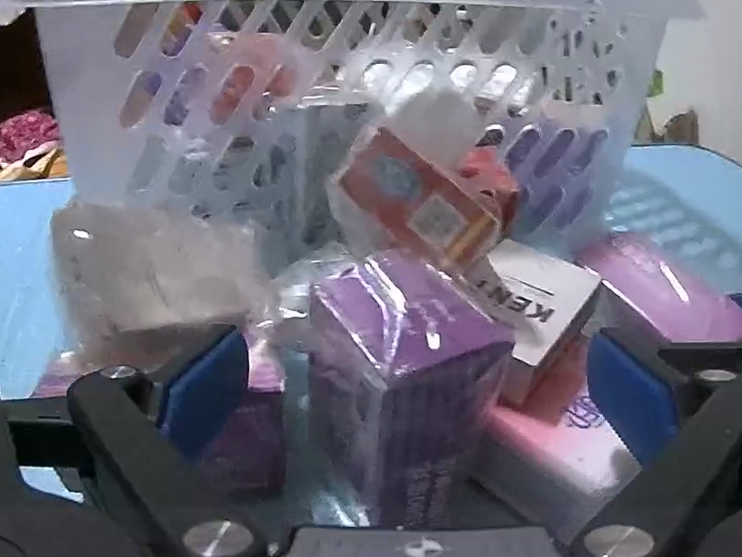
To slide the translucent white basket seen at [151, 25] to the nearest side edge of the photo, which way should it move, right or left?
Left.
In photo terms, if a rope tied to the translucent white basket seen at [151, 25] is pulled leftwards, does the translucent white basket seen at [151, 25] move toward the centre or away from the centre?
Away from the centre.
